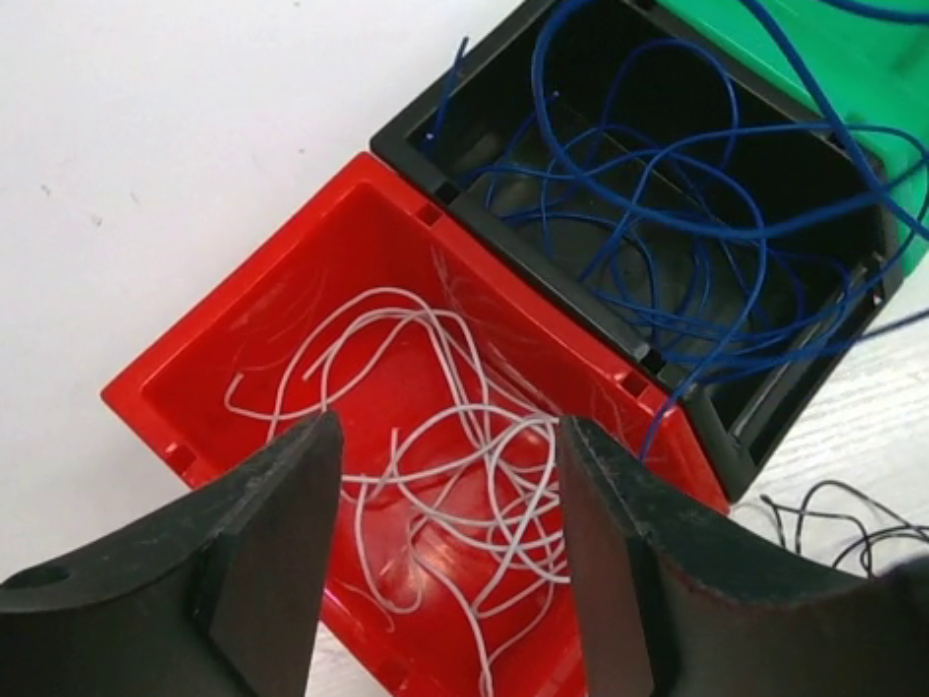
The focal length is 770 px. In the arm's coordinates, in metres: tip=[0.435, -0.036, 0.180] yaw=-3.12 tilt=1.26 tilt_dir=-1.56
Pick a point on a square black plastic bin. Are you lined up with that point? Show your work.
Square black plastic bin: pixel (672, 97)
Where the gripper would land if lowered straight down: (463, 536)
Error right in the image ≈ 0.086 m
Error up in the image ≈ 0.165 m
Image right, in the arm's axes = (cos(yaw), sin(yaw)) = (cos(-3.12), sin(-3.12)) = (-1.000, -0.022)
Image up, in the arm's axes = (-sin(yaw), cos(yaw)) = (0.022, -1.000)
Move = error right × image right + error up × image up = 0.086 × (-1.000, -0.022) + 0.165 × (0.022, -1.000) = (-0.082, -0.167) m
Goal = tip + move = (0.435, -0.036) + (-0.082, -0.167) = (0.353, -0.203) m
Length of the move = √((-0.082)² + (-0.167)²) = 0.186 m
Lined up (within 0.02 m)? 0.186 ≥ 0.02, so no
